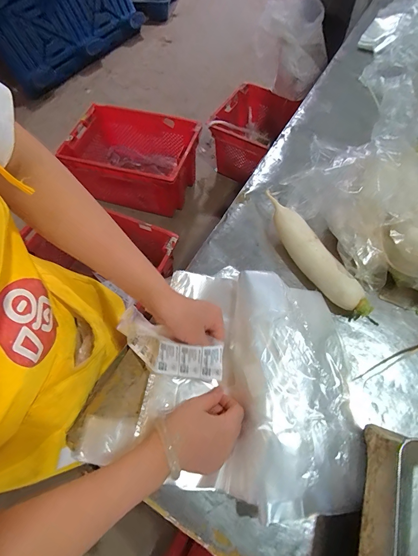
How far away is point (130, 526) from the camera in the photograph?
1.090 metres

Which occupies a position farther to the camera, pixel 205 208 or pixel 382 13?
pixel 205 208

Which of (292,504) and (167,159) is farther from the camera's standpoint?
(167,159)

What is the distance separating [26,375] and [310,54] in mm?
1818

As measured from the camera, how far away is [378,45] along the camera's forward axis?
35.38 inches

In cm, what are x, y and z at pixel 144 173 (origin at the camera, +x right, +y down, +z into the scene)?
(-31.9, -51.6, 142.1)

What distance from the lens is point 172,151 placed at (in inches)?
68.22

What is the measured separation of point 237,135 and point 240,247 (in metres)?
1.187

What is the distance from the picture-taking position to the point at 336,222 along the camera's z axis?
52.4 centimetres

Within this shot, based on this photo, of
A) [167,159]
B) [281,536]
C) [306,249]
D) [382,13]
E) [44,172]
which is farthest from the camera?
[167,159]

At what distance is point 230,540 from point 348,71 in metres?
1.160

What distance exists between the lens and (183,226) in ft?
5.399

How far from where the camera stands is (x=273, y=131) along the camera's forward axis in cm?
177.7

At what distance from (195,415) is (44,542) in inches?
7.03

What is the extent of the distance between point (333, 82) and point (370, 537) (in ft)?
3.498

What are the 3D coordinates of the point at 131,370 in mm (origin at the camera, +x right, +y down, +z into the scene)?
(-129, 154, 476)

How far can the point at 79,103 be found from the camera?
2329 millimetres

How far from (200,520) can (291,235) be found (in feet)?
1.534

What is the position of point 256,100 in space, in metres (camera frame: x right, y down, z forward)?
(0.290, -1.093, 1.761)

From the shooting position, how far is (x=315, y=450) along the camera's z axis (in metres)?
0.349

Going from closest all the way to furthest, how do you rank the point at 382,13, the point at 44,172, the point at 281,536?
the point at 44,172, the point at 281,536, the point at 382,13

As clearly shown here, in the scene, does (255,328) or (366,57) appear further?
(366,57)

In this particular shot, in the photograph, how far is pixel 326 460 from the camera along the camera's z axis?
349mm
